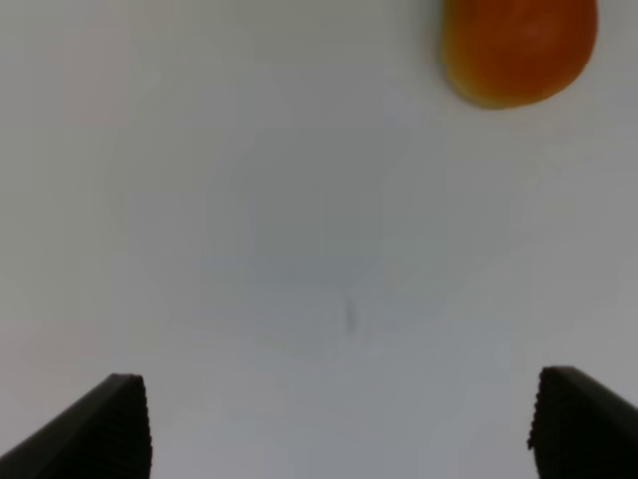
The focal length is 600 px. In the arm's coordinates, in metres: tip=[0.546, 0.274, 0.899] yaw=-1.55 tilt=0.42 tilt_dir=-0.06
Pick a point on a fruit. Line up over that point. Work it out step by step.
Fruit: at (510, 52)
Where the gripper would land: (317, 312)
Error right in the image ≈ 0.076 m
Error up in the image ≈ 0.105 m
Image right, in the arm's axes = (cos(yaw), sin(yaw)) = (cos(-1.55), sin(-1.55)) = (0.021, -1.000)
Image up, in the arm's axes = (-sin(yaw), cos(yaw)) = (1.000, 0.021)
Move = error right * image right + error up * image up = 0.076 * (0.021, -1.000) + 0.105 * (1.000, 0.021) = (0.107, -0.074) m
Target = tip + move = (0.546, 0.274) + (0.107, -0.074) = (0.653, 0.200) m
Distance to move = sqrt(0.107^2 + (-0.074)^2) = 0.130 m
Lined up before moving (within 0.02 m)? 0.130 >= 0.02, so no
